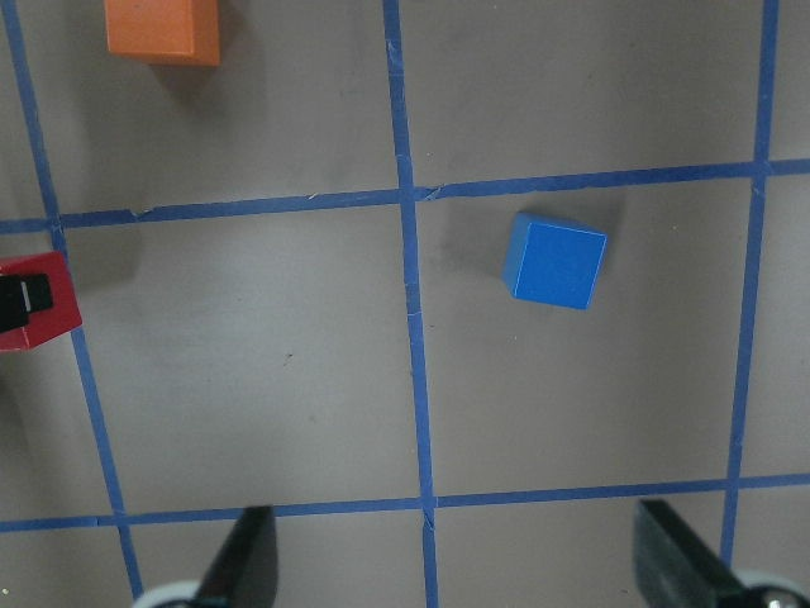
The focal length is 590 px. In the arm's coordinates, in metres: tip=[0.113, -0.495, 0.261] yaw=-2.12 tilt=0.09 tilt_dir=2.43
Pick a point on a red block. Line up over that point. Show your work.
Red block: at (55, 322)
Where the gripper would land: (430, 311)
Offset right in the image ~ -0.232 m
Offset up in the image ~ 0.012 m
Image right, in the arm's axes = (cos(yaw), sin(yaw)) = (cos(-2.12), sin(-2.12)) = (-0.522, -0.853)
Image up, in the arm's axes = (-sin(yaw), cos(yaw)) = (0.853, -0.522)
Move = offset right * image right + offset up * image up = -0.232 * (-0.522, -0.853) + 0.012 * (0.853, -0.522) = (0.131, 0.192) m
New position = tip + move = (0.113, -0.495) + (0.131, 0.192) = (0.244, -0.303) m
Length of the move = sqrt(0.131**2 + 0.192**2) = 0.232 m
Lined up to begin with (within 0.02 m)? 0.232 >= 0.02, so no
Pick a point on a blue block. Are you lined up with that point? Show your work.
Blue block: at (552, 265)
Where the gripper would land: (430, 311)
Offset right in the image ~ 0.074 m
Offset up in the image ~ 0.038 m
Image right, in the arm's axes = (cos(yaw), sin(yaw)) = (cos(-2.12), sin(-2.12)) = (-0.522, -0.853)
Image up, in the arm's axes = (-sin(yaw), cos(yaw)) = (0.853, -0.522)
Move = offset right * image right + offset up * image up = 0.074 * (-0.522, -0.853) + 0.038 * (0.853, -0.522) = (-0.006, -0.083) m
New position = tip + move = (0.113, -0.495) + (-0.006, -0.083) = (0.107, -0.578) m
Length of the move = sqrt((-0.006)**2 + (-0.083)**2) = 0.083 m
Lined up (within 0.02 m)? 0.083 >= 0.02, so no
